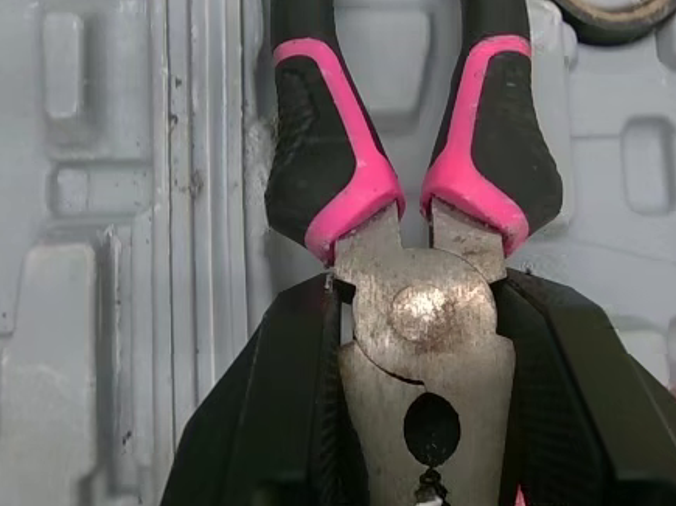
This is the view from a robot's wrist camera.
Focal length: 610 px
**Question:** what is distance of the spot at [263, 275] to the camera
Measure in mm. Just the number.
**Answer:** 133

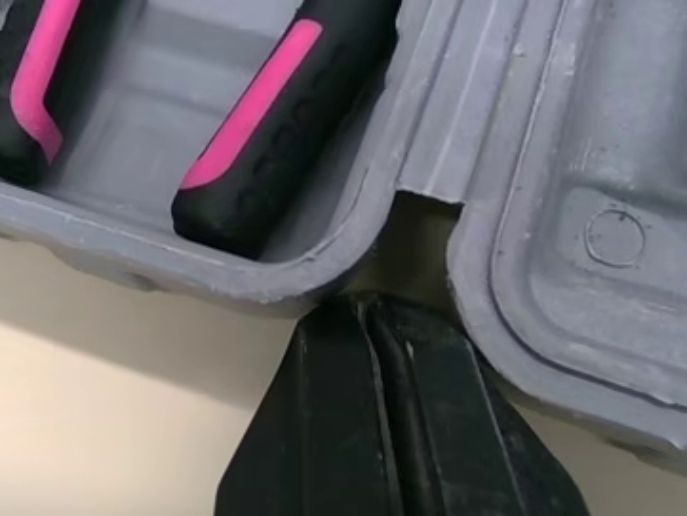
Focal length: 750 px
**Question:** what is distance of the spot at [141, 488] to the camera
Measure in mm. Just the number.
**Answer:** 95

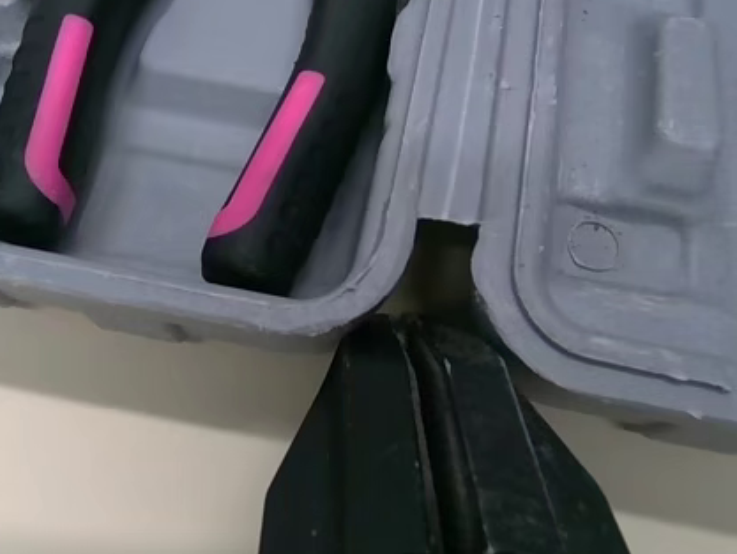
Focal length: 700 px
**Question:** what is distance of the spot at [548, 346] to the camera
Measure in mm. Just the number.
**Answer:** 81

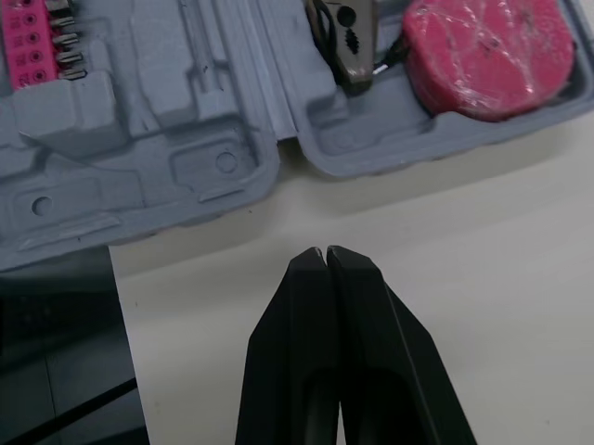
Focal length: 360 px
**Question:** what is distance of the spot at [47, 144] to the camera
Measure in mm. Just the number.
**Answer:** 128

